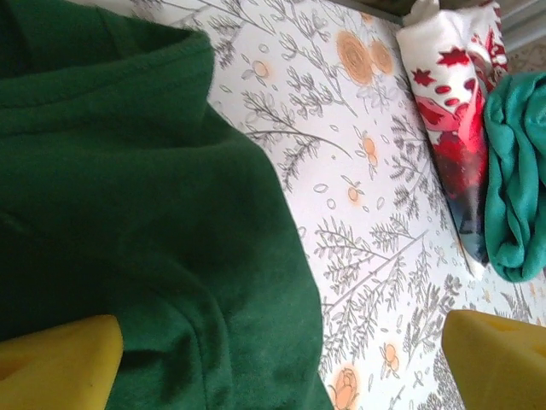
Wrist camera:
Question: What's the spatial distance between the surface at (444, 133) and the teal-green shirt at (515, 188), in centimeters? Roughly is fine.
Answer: 7 centimeters

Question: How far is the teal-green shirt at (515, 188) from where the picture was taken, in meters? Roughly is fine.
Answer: 0.25 meters

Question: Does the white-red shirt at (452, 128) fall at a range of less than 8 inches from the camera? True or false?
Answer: false

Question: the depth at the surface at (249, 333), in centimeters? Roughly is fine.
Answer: 12 centimeters

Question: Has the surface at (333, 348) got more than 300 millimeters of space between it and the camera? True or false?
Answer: false

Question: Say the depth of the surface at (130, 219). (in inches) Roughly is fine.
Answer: 4 inches

